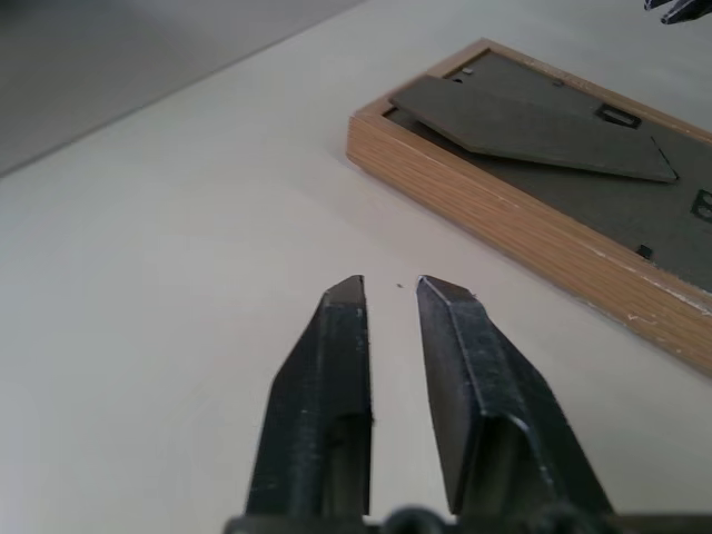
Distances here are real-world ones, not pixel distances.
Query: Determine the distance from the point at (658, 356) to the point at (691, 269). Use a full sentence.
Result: From the point at (658, 356) to the point at (691, 269) it is 0.033 m.
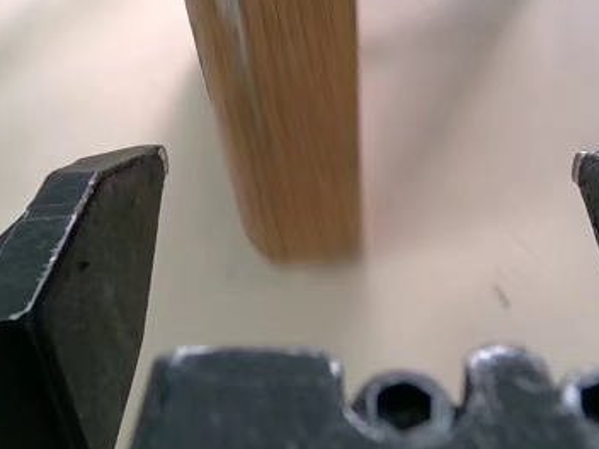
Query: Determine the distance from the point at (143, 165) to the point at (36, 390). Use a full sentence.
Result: From the point at (143, 165) to the point at (36, 390) it is 0.037 m.
